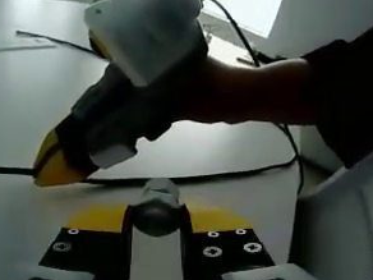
depth of the gland located at [159, 206]
Answer:
Roughly 11.8 cm.
From where this photo was taken, how far away is point [48, 264]?
Answer:
That's 6.7 cm.
the depth at point [11, 94]?
Answer:
It's 31.8 cm away.
Give the depth of point [76, 73] relative to the camera.
Answer:
Around 46.3 cm.
Point [13, 59] closer than 30 cm to the lens? Answer yes or no.
Answer:
no
How far is point [141, 164] from where the picture was taken?
Answer:
32.5 cm.
Please give distance of the gland located at [159, 206] from point [141, 164].
Answer:
I get 21.1 cm.
What's the depth of point [36, 170] in this frame?
Answer:
The depth is 21.1 cm.
